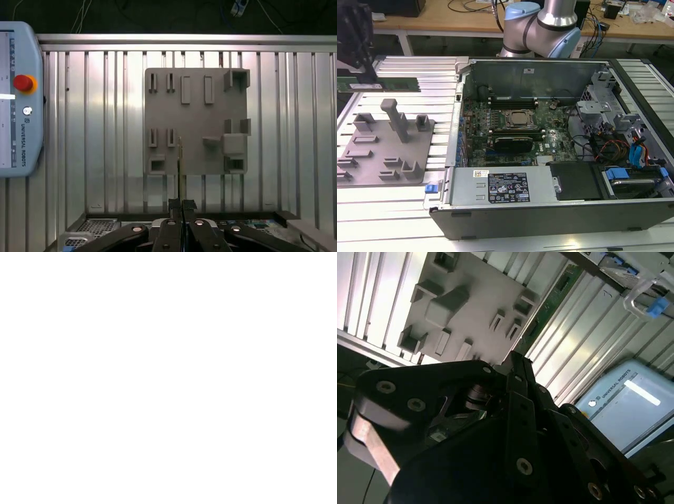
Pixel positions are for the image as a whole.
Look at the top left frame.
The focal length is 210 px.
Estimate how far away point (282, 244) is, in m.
0.092
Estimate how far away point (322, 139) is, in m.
0.434
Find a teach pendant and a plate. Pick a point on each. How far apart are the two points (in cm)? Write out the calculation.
Teach pendant: at (18, 100), depth ≈ 38.8 cm
Plate: at (194, 112), depth ≈ 42.3 cm
Offset in the image plane ≈ 33.6 cm
Depth offset = 42.3 − 38.8 = 3.5 cm
Straight-line distance = √(offset in the image plane² + depth offset²) = √(33.6² + 3.5²) = 33.8 cm
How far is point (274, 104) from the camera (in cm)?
43.6
